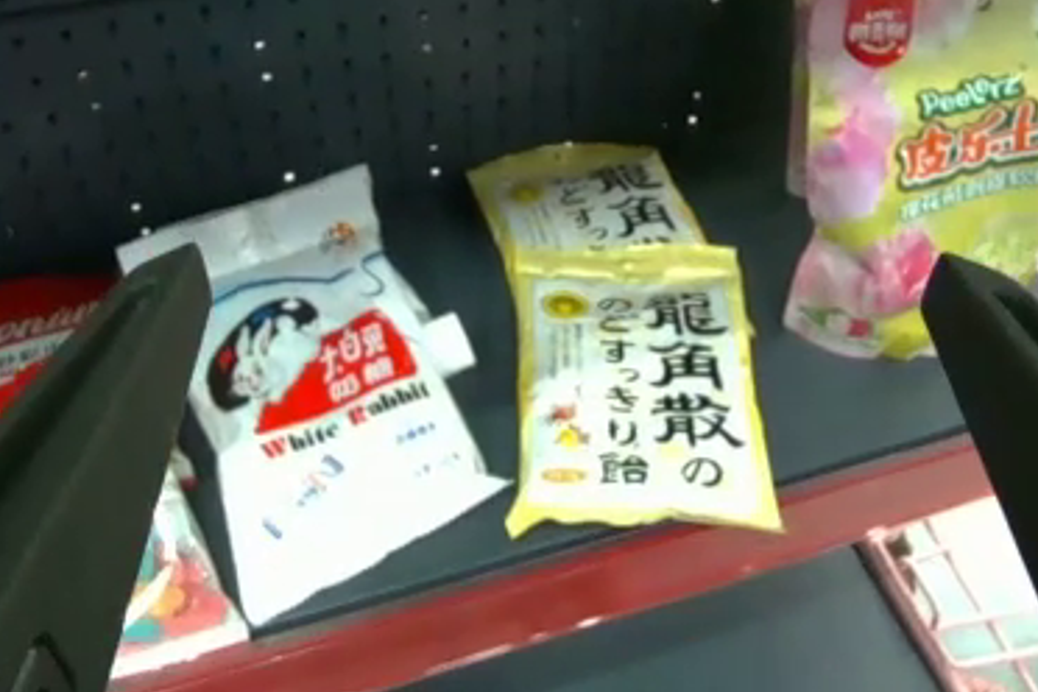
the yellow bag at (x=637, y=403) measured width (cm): 12.4
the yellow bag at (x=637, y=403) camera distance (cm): 47.5
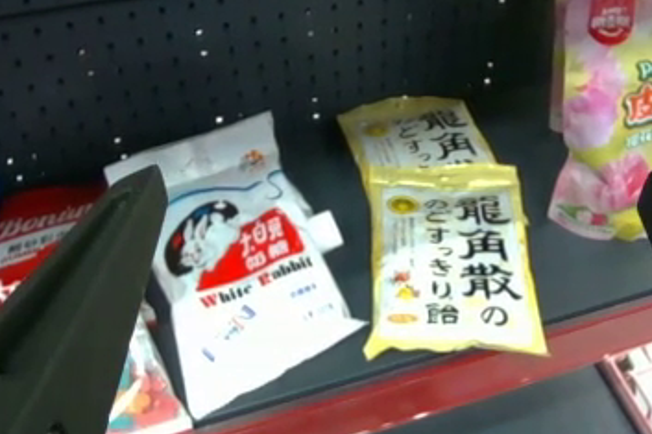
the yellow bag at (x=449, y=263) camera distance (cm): 47.8
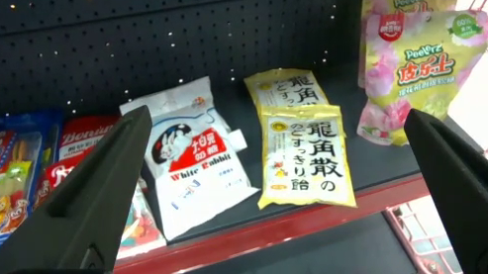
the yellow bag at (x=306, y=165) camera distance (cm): 46.9
